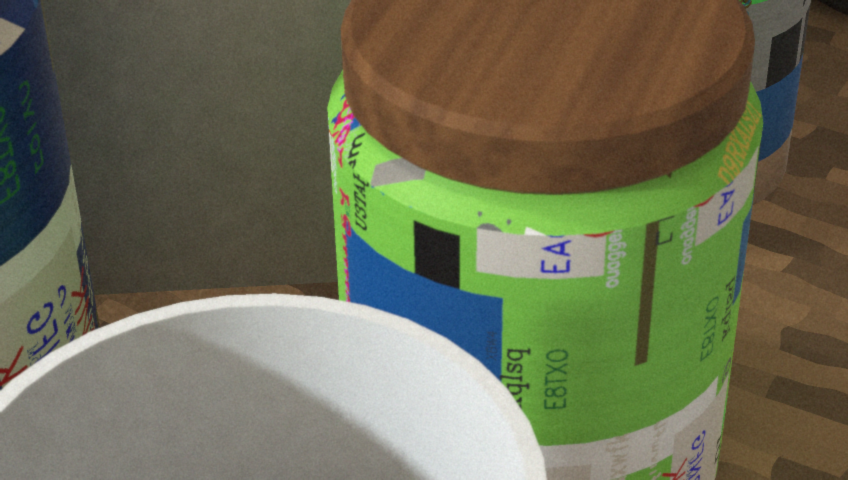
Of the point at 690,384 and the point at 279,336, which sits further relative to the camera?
the point at 690,384

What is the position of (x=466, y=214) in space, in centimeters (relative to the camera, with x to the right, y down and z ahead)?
(0.8, -0.5, 29.9)

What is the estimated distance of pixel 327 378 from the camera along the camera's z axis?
0.28 metres

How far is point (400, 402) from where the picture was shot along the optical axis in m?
0.27

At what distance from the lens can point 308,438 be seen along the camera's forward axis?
285 mm

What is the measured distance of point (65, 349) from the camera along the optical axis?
0.26 metres

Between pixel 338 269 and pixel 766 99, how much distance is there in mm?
154

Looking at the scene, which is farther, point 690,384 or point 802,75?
point 802,75

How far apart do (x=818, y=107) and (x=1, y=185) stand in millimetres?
279

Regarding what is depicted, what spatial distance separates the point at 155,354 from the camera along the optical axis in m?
0.27

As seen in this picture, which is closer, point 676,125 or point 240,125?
point 676,125

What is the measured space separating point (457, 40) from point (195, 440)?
0.295ft

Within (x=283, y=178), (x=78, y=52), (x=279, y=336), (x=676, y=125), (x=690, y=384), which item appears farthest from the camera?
(x=283, y=178)

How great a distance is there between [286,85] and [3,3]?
104mm

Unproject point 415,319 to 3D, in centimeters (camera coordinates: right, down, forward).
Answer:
(-0.2, 1.5, 32.0)

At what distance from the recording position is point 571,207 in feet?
0.97

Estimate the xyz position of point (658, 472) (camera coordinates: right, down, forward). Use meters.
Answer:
(0.049, 0.048, 0.343)

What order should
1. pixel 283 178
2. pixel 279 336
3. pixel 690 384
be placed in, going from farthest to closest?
1. pixel 283 178
2. pixel 690 384
3. pixel 279 336

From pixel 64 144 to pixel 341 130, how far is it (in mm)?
61

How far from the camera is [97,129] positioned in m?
0.41

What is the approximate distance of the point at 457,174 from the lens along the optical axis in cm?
29.8

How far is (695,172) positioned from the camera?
0.30 metres

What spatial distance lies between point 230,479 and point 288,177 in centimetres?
14.1
